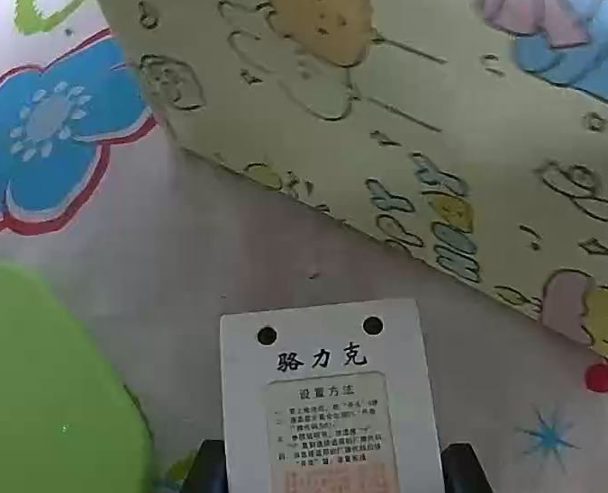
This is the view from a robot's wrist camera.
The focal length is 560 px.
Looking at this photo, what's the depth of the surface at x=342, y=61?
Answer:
85 millimeters
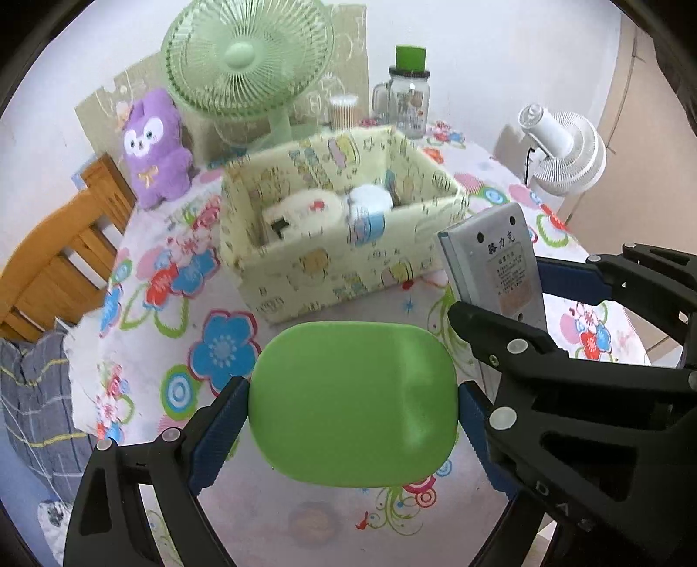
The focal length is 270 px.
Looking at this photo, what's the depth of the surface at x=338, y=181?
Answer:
286 millimeters
